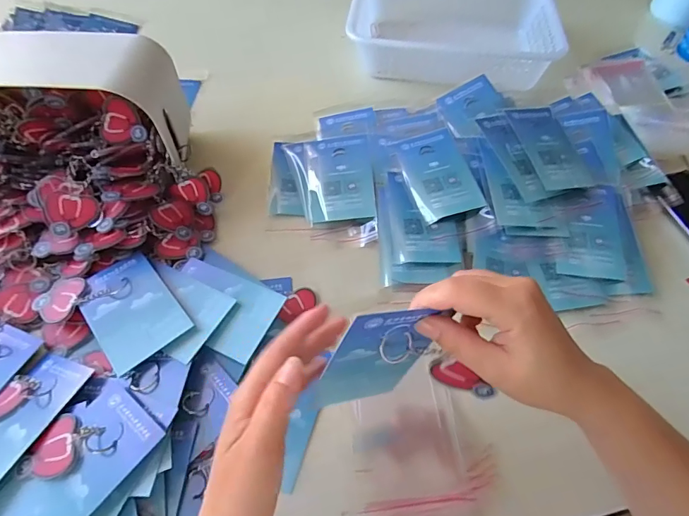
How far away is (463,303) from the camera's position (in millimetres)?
250

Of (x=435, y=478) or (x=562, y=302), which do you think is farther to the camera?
(x=562, y=302)

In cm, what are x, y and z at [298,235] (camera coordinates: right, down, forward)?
(-5.6, -2.9, 54.1)

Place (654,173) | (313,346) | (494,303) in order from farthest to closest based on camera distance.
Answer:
(654,173) → (313,346) → (494,303)

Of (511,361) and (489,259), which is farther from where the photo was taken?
(489,259)

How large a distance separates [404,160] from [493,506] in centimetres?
40.3

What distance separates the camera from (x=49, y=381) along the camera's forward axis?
0.427 metres

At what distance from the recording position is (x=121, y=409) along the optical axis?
0.394 m

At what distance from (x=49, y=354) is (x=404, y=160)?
0.457 m

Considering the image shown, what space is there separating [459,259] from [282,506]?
1.013 feet

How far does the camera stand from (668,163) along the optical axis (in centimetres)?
65.3

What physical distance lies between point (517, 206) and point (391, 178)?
0.161m

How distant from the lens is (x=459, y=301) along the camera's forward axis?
0.250 metres

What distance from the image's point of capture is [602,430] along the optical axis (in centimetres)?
26.5

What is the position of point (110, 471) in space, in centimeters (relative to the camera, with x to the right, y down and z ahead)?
(-19.3, 17.8, 36.8)

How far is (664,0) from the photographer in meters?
0.870

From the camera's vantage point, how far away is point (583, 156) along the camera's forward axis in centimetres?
55.0

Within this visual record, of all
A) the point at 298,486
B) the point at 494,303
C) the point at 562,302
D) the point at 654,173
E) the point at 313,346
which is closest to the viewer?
the point at 494,303

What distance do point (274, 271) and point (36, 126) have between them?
320 mm

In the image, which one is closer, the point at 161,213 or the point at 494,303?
the point at 494,303

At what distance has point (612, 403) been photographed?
0.261 m

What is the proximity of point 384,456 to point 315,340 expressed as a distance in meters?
0.161

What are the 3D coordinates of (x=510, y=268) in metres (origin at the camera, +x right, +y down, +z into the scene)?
(0.198, 0.013, 0.496)
